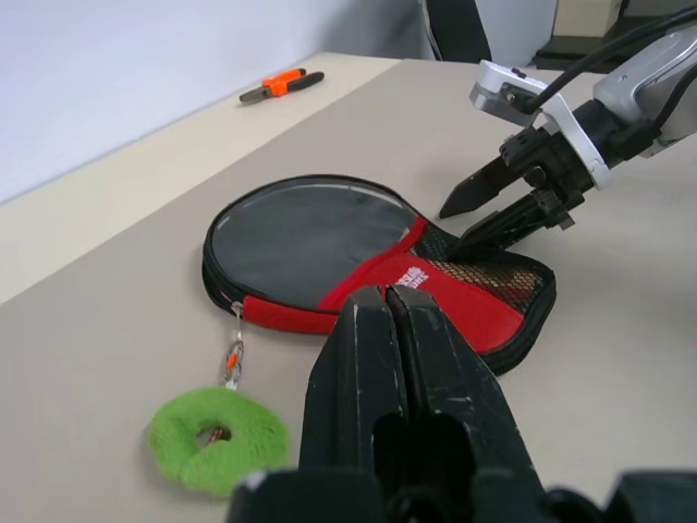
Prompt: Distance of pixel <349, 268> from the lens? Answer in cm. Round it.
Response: 33 centimeters

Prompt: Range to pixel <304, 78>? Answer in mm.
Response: 756 millimeters

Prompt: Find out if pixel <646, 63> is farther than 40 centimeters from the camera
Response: no

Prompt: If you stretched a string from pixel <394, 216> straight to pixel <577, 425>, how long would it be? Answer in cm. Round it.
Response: 21 centimeters

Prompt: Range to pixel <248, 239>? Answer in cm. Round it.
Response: 37 centimeters

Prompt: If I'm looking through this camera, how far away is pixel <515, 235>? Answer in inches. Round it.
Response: 12 inches

